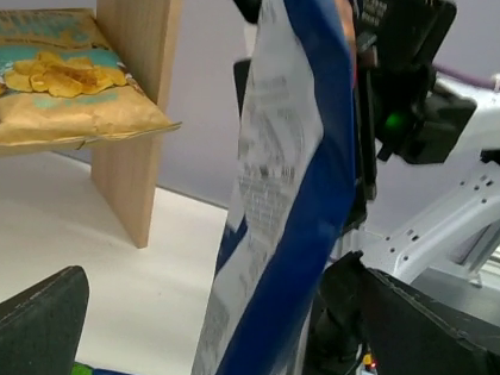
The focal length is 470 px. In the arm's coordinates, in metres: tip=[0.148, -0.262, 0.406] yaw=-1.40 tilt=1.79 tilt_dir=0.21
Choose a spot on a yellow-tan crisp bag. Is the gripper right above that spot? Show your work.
Yellow-tan crisp bag: pixel (48, 80)
Going straight down, the gripper lands at: (213, 326)
Error right in the picture ≈ -0.179 m
Error up in the picture ≈ 0.380 m
Picture right, in the arm's axes = (cos(yaw), sin(yaw)) = (cos(-1.40), sin(-1.40)) = (0.170, -0.985)
Picture up, in the arm's axes = (-sin(yaw), cos(yaw)) = (0.985, 0.170)
Move = error right * picture right + error up * picture up = -0.179 * (0.170, -0.985) + 0.380 * (0.985, 0.170) = (0.344, 0.241) m
New position = tip + move = (0.148, -0.262) + (0.344, 0.241) = (0.492, -0.021) m
Length of the move = sqrt(0.344^2 + 0.241^2) = 0.420 m
Lined up (within 0.02 m)? 0.420 >= 0.02, so no
